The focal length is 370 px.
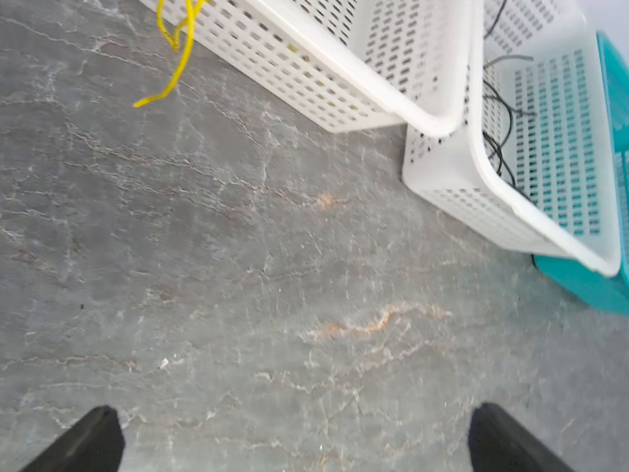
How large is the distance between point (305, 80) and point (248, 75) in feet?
0.176

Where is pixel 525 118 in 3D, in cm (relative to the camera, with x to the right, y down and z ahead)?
(28.6, -15.0, 51.7)

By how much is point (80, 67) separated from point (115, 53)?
0.083 feet

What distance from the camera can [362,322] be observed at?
1.062ft

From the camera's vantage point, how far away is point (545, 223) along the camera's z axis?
31.8cm

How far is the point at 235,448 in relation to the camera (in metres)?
0.242

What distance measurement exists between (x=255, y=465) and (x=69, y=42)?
0.282 m

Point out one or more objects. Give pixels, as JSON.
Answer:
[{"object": "yellow cable", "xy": [181, 62]}]

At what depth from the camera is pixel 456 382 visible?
0.386 m

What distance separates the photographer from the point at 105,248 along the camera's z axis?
21.1 cm

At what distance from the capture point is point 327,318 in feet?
0.993

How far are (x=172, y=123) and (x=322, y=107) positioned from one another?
11.4cm

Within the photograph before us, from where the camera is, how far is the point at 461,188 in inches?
13.02

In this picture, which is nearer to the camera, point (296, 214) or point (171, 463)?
point (171, 463)

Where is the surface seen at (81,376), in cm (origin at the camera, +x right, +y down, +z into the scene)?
(-12.9, 7.2, 19.6)

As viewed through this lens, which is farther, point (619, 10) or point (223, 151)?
point (619, 10)

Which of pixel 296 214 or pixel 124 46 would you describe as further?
pixel 296 214

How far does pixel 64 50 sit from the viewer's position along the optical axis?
212mm
